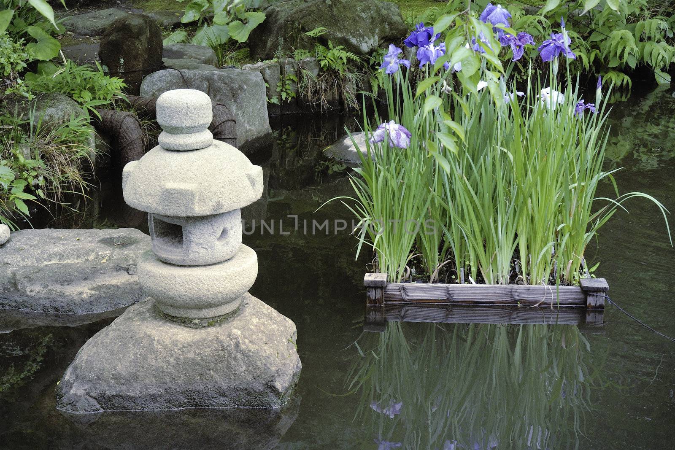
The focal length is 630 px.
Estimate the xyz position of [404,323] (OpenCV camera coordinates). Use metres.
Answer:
(0.38, 0.56, 3.57)

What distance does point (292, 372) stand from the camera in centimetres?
294

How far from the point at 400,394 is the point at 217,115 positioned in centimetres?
389

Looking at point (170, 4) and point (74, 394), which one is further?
point (170, 4)

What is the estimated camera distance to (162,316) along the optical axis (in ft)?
9.88

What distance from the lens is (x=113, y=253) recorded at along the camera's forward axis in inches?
150

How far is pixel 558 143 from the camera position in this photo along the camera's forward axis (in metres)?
3.44

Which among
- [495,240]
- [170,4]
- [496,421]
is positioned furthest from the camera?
[170,4]

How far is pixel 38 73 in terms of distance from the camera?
5988 mm

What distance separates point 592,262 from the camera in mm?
4113

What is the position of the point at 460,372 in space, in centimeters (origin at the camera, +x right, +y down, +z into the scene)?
(61, 73, 313)

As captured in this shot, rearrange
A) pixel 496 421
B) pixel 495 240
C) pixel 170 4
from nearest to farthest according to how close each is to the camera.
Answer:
pixel 496 421
pixel 495 240
pixel 170 4

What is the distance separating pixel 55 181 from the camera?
500cm

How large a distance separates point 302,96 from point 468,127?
189 inches

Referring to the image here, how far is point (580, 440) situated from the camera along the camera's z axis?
8.57 feet

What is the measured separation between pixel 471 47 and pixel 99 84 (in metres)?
4.79

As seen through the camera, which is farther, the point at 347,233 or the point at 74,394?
the point at 347,233

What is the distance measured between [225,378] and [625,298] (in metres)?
2.36

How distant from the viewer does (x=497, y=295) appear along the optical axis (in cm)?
366

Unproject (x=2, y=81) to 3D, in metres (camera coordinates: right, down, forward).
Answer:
(-2.88, -1.23, 5.41)

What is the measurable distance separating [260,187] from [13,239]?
193 cm

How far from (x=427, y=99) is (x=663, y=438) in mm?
1754

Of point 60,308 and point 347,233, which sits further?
point 347,233
